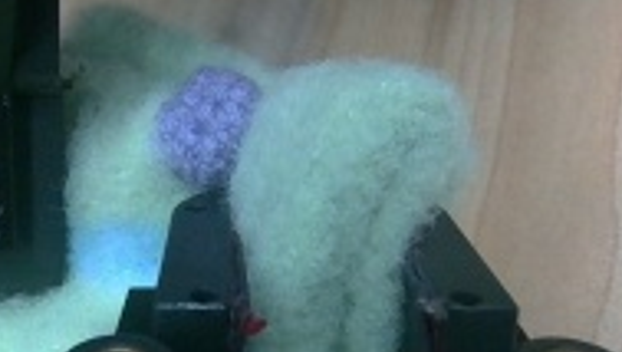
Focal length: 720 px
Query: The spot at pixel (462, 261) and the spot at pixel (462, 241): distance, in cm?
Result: 0.5 cm
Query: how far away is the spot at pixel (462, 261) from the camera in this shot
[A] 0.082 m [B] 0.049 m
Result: A
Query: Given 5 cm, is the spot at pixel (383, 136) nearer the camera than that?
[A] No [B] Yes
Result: A
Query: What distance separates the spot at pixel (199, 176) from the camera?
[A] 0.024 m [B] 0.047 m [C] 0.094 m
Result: C
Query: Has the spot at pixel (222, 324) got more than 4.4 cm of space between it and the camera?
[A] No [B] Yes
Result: B
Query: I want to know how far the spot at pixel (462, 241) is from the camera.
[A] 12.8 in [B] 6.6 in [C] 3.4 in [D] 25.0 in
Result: C
